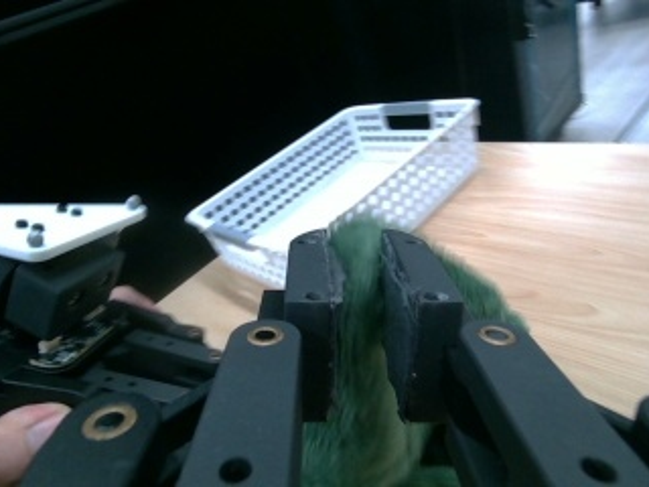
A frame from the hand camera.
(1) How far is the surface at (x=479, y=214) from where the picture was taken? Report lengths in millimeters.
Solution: roughly 450 mm
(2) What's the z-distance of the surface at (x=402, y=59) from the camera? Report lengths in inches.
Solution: roughly 46.9 in
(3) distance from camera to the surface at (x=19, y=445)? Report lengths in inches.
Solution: roughly 5.9 in
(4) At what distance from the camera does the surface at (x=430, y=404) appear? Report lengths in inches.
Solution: roughly 3.3 in
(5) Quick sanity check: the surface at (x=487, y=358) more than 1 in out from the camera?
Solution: yes
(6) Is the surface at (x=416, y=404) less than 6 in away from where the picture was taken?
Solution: yes
